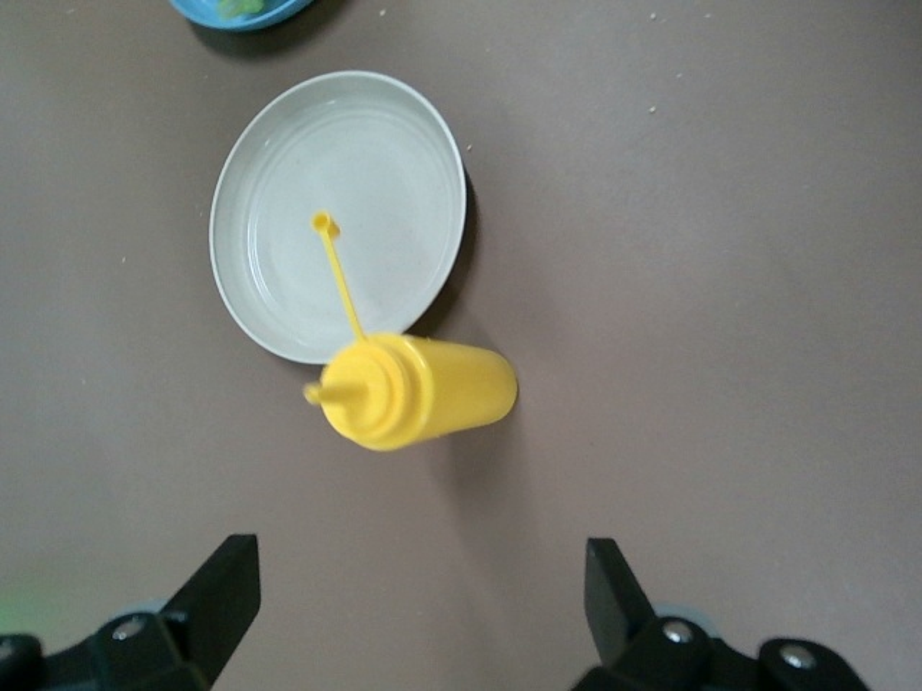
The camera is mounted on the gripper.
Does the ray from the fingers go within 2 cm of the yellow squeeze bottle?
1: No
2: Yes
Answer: 1
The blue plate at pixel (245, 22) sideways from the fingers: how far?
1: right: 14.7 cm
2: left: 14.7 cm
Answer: 2
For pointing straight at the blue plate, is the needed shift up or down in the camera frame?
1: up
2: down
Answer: 1
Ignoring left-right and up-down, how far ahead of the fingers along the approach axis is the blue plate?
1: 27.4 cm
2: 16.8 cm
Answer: 1
